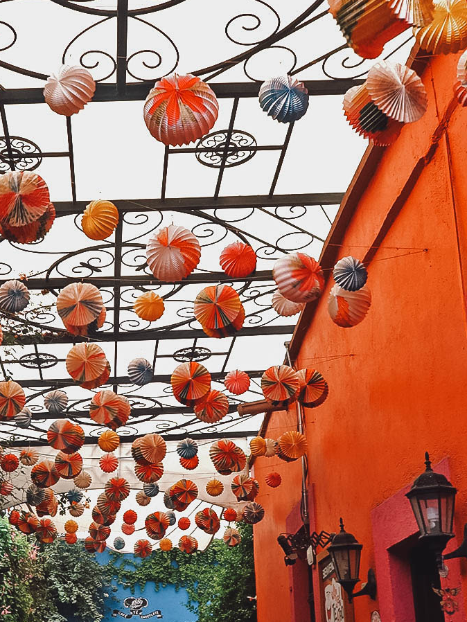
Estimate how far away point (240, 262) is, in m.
4.723
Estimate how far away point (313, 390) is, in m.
5.348
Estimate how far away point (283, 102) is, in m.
3.627
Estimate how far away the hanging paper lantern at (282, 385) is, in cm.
543.0
